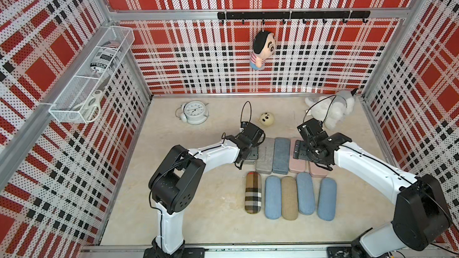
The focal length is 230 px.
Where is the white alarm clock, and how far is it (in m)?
(193, 112), 1.109 m
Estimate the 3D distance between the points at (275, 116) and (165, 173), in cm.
71.3
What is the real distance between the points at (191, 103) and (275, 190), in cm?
57.8
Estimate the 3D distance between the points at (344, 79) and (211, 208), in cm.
91.6
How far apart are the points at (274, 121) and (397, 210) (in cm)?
70.9
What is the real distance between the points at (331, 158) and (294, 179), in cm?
32.8
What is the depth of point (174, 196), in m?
0.499
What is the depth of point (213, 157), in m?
0.580
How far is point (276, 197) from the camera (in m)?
0.855
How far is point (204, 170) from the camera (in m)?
0.527
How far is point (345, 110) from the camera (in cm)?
110.0
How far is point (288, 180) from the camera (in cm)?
91.2
